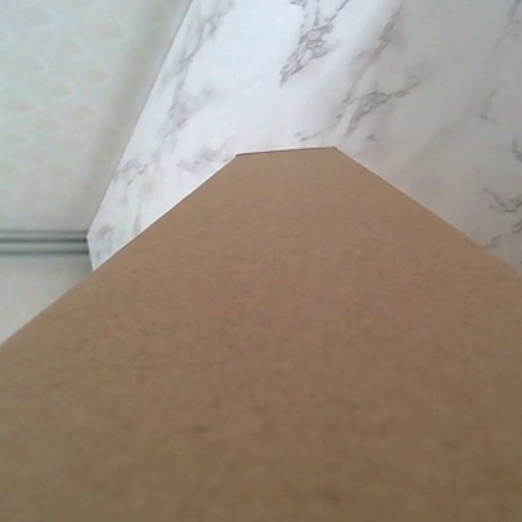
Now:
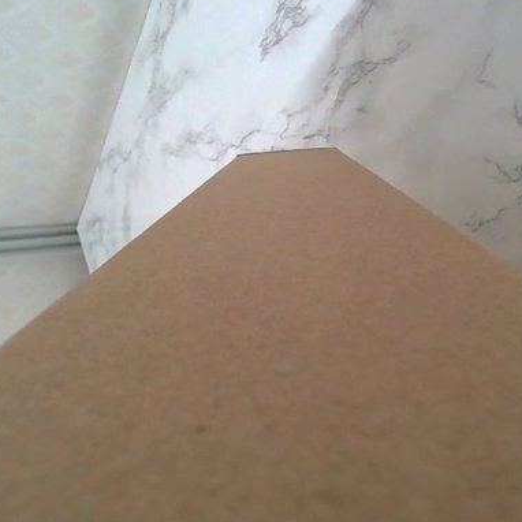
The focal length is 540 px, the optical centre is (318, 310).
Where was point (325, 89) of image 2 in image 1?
[339, 116]
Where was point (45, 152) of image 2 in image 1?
[64, 160]
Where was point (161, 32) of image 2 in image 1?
[187, 54]
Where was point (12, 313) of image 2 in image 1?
[15, 314]
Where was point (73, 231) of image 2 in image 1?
[82, 239]
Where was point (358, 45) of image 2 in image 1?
[373, 78]
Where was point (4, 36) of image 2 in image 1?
[38, 47]
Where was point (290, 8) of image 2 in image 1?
[311, 41]
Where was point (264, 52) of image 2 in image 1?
[283, 79]
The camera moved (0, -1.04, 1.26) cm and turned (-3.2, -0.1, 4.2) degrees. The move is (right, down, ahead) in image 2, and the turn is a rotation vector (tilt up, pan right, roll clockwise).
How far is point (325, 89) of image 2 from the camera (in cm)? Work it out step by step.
In image 1: (339, 116)
Lens distortion: small
With the camera's turn undone = (339, 116) rotated by (3.2, 0.1, -4.2) degrees = (325, 80)
Disparity in y = 80 - 89 = -9 px, too small to triangulate
Depth by eye ~ 33.9 cm
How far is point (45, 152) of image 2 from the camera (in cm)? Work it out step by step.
In image 1: (64, 160)
Lens distortion: small
With the camera's turn undone = (64, 160) rotated by (3.2, 0.1, -4.2) degrees = (49, 147)
Disparity in y = 147 - 152 = -5 px, too small to triangulate
Depth by eye ~ 69.7 cm
